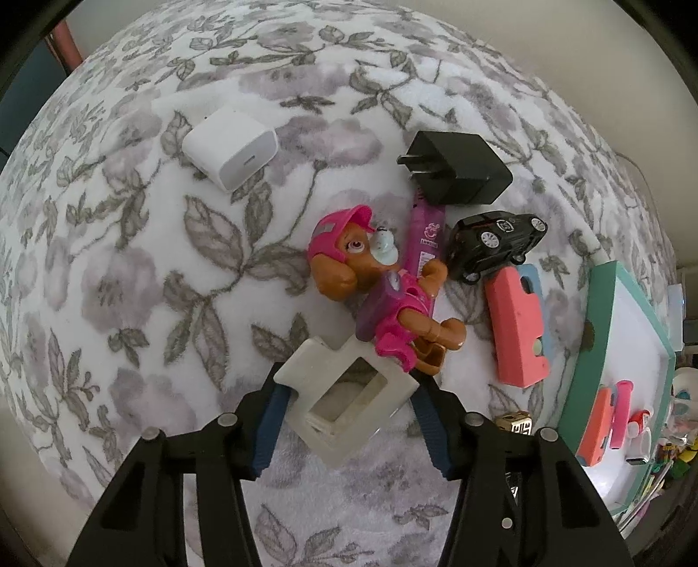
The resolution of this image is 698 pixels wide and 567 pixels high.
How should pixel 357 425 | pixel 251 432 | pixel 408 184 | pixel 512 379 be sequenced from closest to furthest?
pixel 251 432
pixel 357 425
pixel 512 379
pixel 408 184

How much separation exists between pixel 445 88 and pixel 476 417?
0.722 feet

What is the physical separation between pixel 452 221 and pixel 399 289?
0.085 m

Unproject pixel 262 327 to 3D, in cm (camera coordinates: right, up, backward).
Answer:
(-4.2, -2.1, -12.5)

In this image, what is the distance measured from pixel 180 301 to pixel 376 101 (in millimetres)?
181

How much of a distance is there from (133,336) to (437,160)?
188 mm

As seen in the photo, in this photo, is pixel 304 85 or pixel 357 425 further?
pixel 304 85

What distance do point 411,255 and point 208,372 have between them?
0.391 ft

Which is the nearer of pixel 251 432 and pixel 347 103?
pixel 251 432

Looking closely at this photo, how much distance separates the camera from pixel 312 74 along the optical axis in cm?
14.9

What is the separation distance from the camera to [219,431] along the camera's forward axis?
0.066m

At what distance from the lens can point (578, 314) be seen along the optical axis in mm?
152

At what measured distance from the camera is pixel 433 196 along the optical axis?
0.133m

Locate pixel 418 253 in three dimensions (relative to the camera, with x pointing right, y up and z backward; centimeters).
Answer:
(3.5, 1.5, -13.3)

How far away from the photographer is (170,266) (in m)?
0.124

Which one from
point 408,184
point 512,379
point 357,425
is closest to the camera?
point 357,425

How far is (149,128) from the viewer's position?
136 mm

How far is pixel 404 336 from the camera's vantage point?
3.52 inches

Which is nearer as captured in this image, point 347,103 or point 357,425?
point 357,425

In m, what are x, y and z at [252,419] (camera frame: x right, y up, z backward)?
(-0.032, -0.044, -0.075)

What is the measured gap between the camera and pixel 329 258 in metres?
0.105

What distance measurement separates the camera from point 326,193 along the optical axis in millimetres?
143

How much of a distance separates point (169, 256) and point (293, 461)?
12.8 cm
